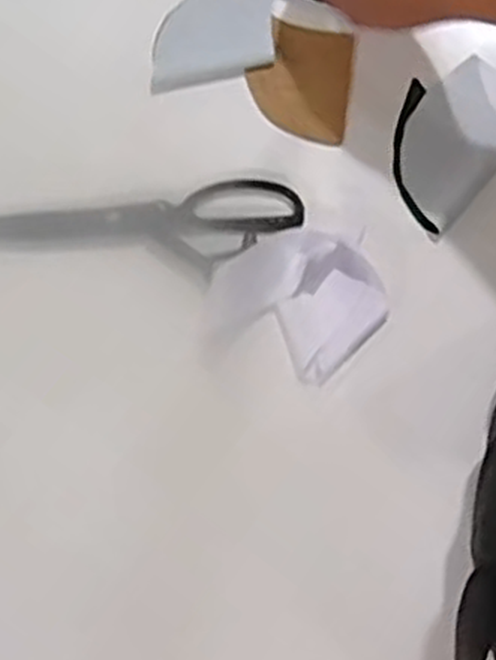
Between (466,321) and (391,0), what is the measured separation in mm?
216

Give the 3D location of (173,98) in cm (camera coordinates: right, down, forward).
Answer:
(-5.4, -16.7, 63.6)

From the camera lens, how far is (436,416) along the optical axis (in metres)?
0.58

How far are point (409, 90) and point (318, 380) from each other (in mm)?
222

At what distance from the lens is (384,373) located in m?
0.58

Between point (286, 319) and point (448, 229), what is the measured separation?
0.420 ft

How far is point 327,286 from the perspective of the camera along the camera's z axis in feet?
1.95

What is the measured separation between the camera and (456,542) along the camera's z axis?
0.57 m

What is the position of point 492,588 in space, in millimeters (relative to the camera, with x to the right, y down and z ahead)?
(114, 120, 418)

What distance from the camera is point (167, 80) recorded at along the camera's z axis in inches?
25.16

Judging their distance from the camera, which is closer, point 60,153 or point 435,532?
point 435,532

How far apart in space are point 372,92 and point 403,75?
0.03 m

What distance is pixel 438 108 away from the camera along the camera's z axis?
613 millimetres

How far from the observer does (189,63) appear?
640 mm

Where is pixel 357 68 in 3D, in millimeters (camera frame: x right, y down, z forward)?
(79, -192, 629)

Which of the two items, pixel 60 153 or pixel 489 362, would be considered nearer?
pixel 489 362

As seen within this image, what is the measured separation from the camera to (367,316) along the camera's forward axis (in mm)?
588

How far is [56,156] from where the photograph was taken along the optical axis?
63.4 cm

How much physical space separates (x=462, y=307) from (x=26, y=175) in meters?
0.32

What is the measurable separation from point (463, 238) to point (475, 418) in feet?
0.40
